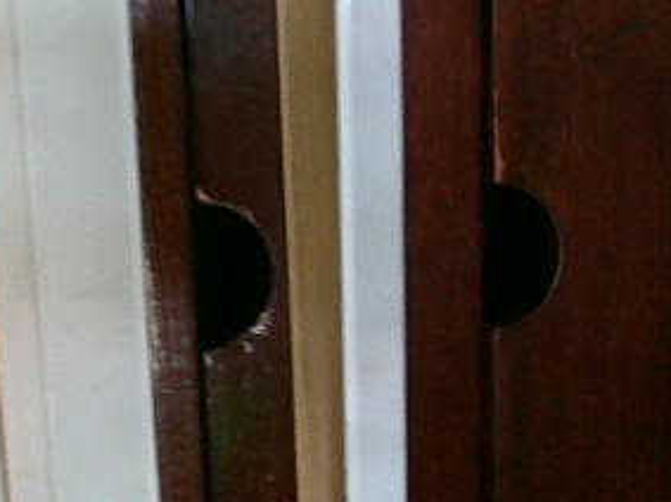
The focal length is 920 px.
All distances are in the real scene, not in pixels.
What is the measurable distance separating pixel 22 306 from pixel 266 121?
0.080 metres

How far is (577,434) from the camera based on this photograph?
283mm

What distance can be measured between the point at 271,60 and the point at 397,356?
3.22 inches

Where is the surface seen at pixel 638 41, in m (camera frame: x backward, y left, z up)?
(-0.260, -0.083, 0.058)

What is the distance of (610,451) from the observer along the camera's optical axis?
0.946 feet

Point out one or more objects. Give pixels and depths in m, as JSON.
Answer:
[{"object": "pale wood strip", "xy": [297, 214], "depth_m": 0.245}, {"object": "white loop handle", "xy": [363, 242], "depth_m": 0.219}]

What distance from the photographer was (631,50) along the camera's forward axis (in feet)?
0.853

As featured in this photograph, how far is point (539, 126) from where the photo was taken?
25.8 cm

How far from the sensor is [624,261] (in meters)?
0.274

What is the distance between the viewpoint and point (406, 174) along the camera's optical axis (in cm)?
25.2

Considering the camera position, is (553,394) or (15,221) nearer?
(15,221)

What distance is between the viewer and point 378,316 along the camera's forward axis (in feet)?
0.738

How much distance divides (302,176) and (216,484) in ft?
0.297

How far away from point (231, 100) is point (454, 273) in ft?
0.259

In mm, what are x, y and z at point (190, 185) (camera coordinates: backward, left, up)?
(-239, 38, 17)

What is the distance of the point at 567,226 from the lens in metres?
0.267

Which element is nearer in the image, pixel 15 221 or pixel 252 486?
pixel 15 221

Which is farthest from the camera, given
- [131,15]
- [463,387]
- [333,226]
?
[463,387]
